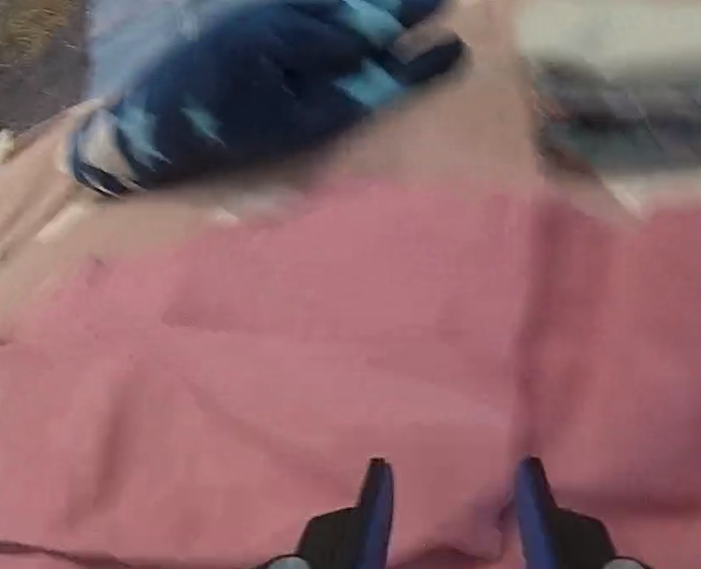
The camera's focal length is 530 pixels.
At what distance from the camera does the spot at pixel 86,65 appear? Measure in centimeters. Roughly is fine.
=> Maybe 88 cm.
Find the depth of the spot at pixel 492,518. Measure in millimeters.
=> Depth: 137 mm.
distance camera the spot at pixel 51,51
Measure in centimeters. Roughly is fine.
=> Roughly 90 cm from the viewpoint.
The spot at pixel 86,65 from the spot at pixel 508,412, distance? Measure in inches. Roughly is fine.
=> Just about 41 in.
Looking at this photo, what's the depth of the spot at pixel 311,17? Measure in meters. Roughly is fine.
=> 0.28 m or so.
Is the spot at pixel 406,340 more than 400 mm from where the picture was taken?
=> Nope.
